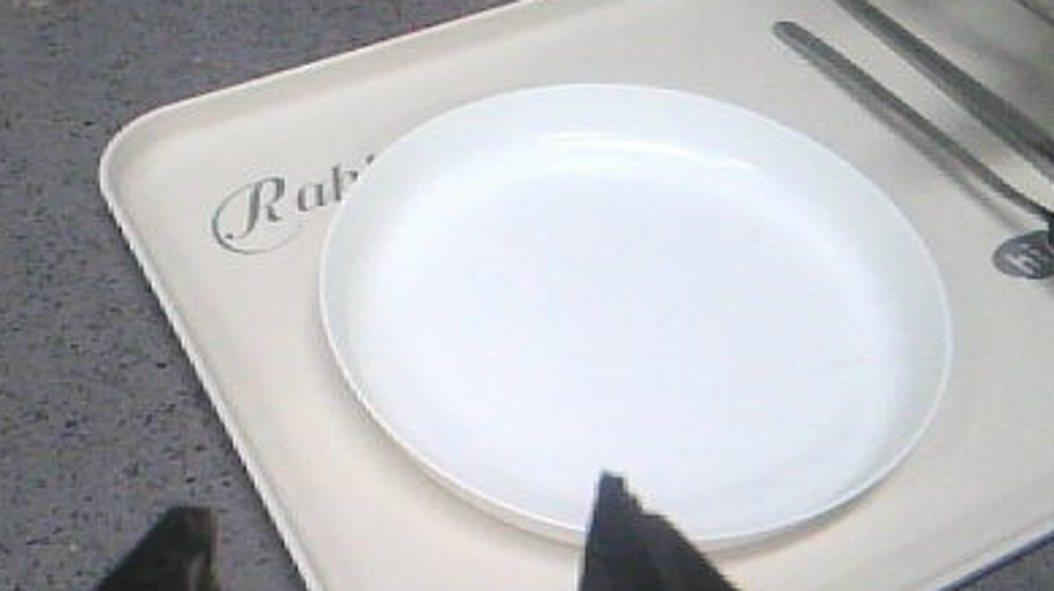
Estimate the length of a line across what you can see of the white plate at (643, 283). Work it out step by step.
Real span: about 18.3 cm
Edge pixels: (323, 306), (946, 318)
Apparent span = sqrt((946 - 323)^2 + (318 - 306)^2) = 623 px
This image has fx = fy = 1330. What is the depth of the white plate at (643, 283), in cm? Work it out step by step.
Distance from the camera = focal length * real span / apparent span = 1330 * 18.3 / 623 = 39.1 cm
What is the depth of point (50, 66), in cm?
49.1
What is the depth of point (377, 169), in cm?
42.5
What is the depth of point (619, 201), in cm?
44.1
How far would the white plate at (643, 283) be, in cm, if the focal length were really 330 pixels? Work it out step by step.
Distance from the camera = focal length * real span / apparent span = 330 * 18.3 / 623 = 9.7 cm
